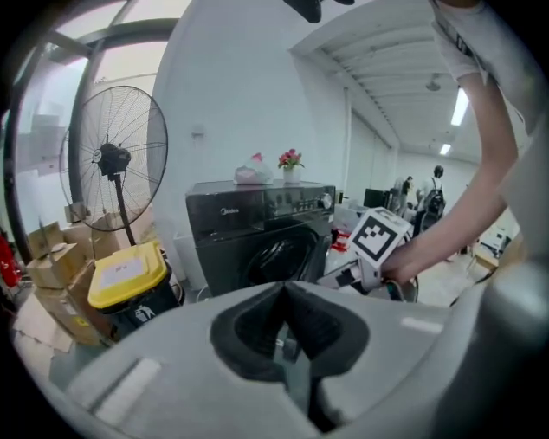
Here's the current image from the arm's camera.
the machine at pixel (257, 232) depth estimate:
390 mm
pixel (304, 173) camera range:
1380 mm
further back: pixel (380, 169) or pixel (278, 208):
Pixel (380, 169)
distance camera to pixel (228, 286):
400 mm
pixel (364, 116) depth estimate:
1944 mm
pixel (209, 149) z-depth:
839 mm
